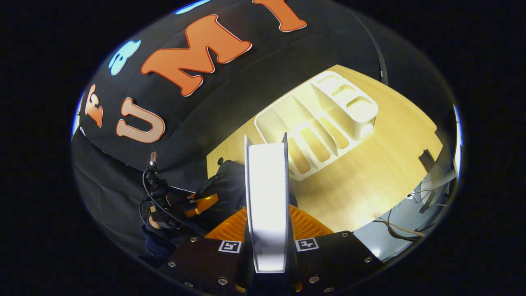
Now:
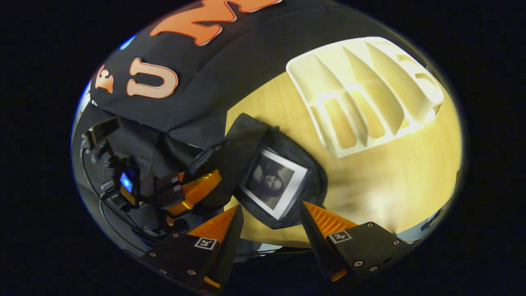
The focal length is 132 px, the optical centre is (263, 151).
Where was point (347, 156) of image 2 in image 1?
[306, 178]
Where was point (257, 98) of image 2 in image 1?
[232, 143]
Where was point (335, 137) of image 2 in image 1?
[295, 167]
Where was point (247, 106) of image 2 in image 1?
[224, 151]
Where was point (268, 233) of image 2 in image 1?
hidden
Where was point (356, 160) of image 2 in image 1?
[313, 180]
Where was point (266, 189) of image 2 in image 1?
hidden
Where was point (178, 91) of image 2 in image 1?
[164, 138]
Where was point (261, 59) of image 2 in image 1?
[231, 110]
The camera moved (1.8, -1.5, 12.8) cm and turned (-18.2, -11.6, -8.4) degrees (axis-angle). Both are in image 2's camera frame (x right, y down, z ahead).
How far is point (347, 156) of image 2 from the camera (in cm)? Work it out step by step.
Match in image 1: (306, 178)
Lens distortion: too large to triangulate
Estimated depth ≈ 28.3 cm
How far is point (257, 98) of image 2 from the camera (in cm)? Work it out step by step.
Match in image 1: (232, 143)
Lens distortion: too large to triangulate
Estimated depth ≈ 60.0 cm
